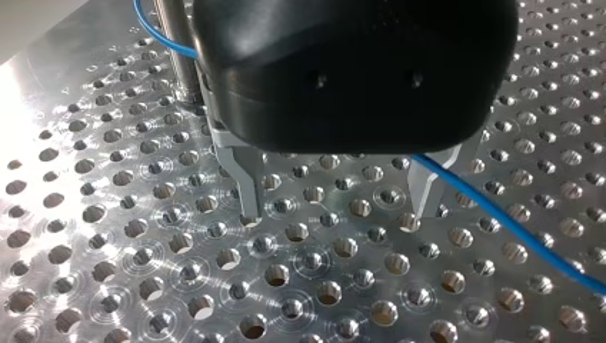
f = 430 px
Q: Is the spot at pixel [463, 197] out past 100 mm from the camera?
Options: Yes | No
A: Yes
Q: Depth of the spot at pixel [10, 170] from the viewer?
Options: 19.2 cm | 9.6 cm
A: 19.2 cm
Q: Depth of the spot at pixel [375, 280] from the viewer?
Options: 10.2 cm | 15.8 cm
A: 15.8 cm
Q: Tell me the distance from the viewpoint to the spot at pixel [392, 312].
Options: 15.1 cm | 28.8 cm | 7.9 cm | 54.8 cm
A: 15.1 cm
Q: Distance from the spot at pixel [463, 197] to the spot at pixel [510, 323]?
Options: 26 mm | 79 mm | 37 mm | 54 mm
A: 54 mm
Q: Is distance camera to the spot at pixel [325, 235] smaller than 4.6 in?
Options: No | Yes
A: No
